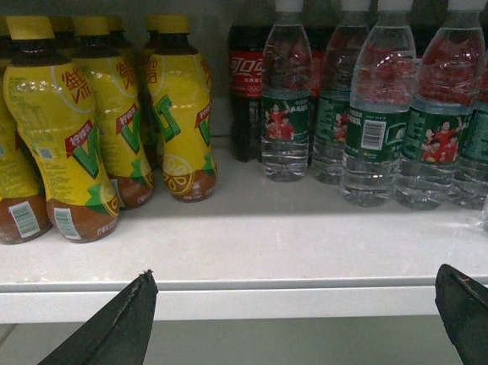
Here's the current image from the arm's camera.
What left/right and up/down correction puts the carried bottle at (452, 63) dead ahead of the jaws? Answer: 17.5 centimeters to the right, then 2.8 centimeters up.
In this image, how far are the gripper's fingertips from the green wrap label at (375, 139)? Answer: 30.5 centimeters.
Determine the axial distance between the fingertips and the carried bottle at (452, 63). Answer: 27.8 centimeters.
